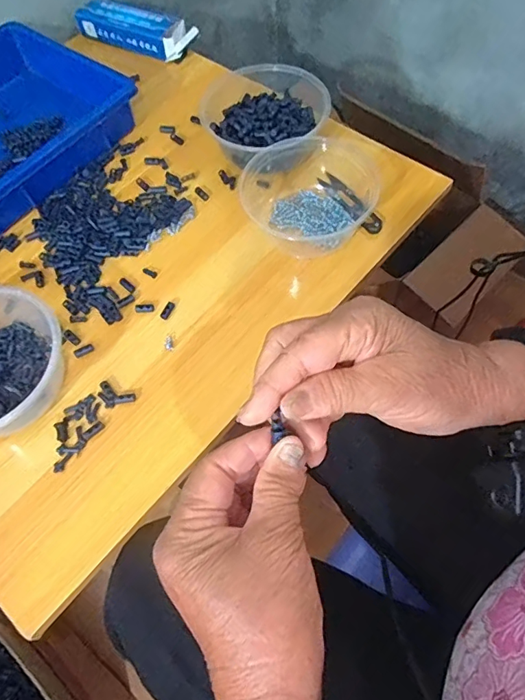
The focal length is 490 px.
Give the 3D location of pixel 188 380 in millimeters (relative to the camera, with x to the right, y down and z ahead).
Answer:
(-70, 29, 455)

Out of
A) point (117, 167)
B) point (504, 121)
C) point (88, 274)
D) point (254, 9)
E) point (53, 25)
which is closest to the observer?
point (88, 274)

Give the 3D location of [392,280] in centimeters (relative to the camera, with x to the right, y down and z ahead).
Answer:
(23.5, -12.5, 87.4)

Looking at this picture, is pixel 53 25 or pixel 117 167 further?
pixel 53 25

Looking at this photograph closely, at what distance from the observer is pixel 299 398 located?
0.245m

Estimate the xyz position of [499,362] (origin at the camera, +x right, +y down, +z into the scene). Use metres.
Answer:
(0.124, 0.007, 0.253)

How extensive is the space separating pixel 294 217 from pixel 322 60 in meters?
0.702

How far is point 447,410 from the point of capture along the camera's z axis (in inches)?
9.49

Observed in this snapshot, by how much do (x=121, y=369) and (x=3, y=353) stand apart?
0.382 feet

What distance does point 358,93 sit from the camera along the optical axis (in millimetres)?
1037

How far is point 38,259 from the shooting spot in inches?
21.06

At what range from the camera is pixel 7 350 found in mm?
472

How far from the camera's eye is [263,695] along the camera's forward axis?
0.189 meters

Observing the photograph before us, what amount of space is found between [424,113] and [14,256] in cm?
81.8

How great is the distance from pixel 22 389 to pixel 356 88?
927 mm

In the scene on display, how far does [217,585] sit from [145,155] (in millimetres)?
532

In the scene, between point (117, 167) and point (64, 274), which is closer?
point (64, 274)

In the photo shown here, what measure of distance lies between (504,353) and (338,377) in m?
0.091

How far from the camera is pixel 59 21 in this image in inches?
28.30

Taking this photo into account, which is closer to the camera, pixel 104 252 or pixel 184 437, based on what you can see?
pixel 184 437

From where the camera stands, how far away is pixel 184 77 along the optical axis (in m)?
0.677

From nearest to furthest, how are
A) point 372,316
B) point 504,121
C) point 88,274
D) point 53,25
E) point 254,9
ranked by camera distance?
point 372,316 < point 88,274 < point 53,25 < point 504,121 < point 254,9

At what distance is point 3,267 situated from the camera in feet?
1.762
